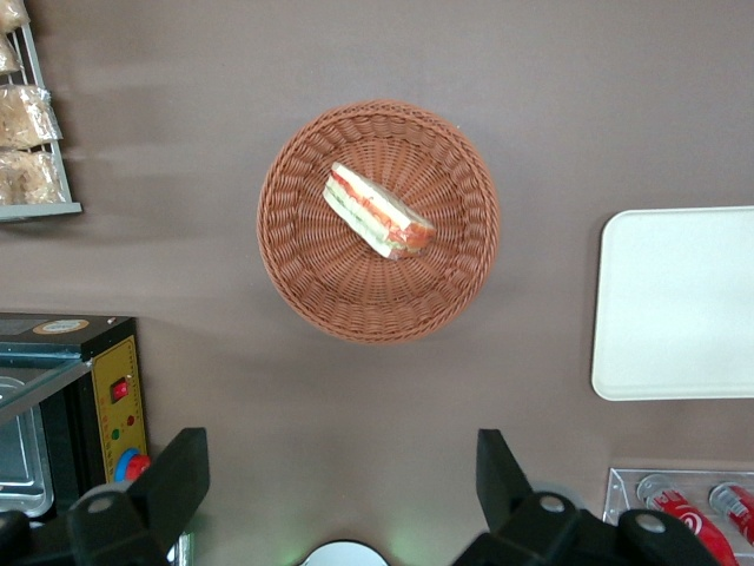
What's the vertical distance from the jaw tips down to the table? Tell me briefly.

To bring its tips level with the table, the hand must descend 46 cm.

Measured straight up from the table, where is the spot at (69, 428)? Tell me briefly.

The spot at (69, 428) is 12 cm above the table.

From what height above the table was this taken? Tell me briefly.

The camera is 61 cm above the table.

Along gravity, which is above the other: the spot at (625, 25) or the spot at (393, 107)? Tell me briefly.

Of the spot at (625, 25) and the spot at (393, 107), the spot at (393, 107) is higher.

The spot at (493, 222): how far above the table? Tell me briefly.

The spot at (493, 222) is 6 cm above the table.

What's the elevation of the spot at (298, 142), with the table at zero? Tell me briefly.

The spot at (298, 142) is 6 cm above the table.

